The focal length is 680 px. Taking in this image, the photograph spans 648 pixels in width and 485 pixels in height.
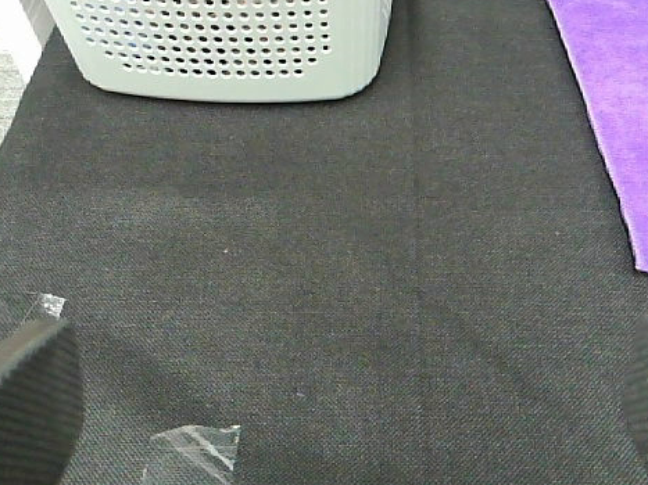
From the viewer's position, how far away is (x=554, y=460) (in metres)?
0.349

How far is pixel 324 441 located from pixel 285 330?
67 mm

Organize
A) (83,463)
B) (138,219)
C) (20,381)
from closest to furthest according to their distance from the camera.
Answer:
(20,381) < (83,463) < (138,219)

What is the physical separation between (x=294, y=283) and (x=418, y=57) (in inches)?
8.80

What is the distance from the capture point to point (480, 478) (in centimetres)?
34.7

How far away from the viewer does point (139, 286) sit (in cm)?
42.2

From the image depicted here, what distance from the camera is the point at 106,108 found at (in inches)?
20.19

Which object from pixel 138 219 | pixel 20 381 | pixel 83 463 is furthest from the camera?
pixel 138 219

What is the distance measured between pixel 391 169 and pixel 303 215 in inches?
2.78

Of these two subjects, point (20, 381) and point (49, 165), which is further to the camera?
point (49, 165)

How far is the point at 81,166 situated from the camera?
18.91 inches

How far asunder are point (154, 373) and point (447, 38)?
340mm

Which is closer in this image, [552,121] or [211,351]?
[211,351]

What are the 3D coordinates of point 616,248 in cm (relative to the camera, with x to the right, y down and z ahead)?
(18.0, 0.4, 41.8)

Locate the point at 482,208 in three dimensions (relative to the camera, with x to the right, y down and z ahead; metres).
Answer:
(0.103, -0.022, 0.441)

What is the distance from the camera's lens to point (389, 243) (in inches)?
16.91

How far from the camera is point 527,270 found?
1.351ft

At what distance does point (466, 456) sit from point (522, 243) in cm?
13.8

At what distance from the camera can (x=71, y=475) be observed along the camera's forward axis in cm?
35.9

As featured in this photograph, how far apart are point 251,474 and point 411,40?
0.350 m

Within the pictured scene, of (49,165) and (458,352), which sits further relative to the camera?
(49,165)

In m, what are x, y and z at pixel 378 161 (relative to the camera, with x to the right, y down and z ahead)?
(0.037, -0.056, 0.469)

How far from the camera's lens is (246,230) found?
441 mm
